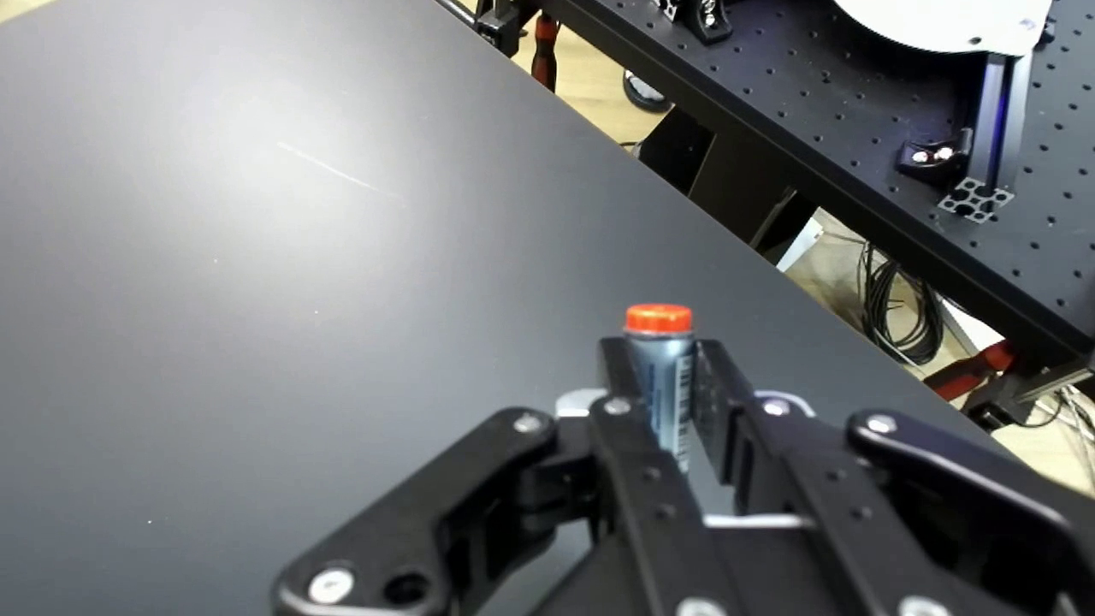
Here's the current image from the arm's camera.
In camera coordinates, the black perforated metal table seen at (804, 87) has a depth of 46 centimeters.
